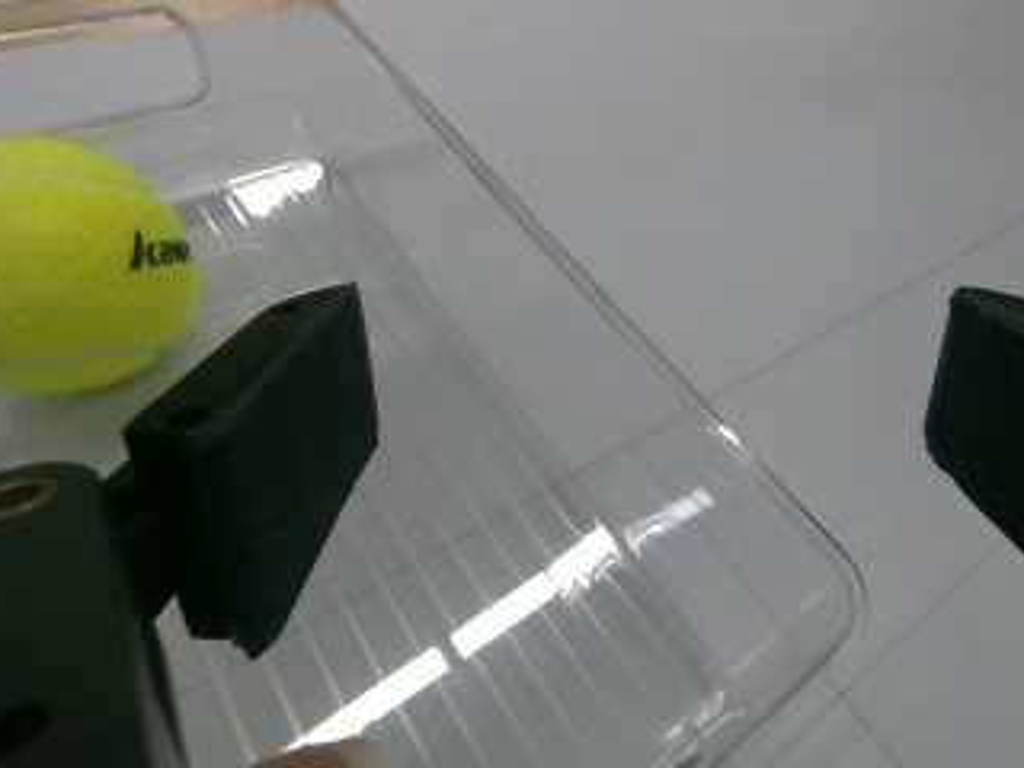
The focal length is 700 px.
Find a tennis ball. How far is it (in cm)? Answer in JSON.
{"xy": [62, 280], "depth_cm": 16.1}
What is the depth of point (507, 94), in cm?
33.0
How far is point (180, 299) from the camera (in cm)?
18.7
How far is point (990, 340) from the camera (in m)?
0.087
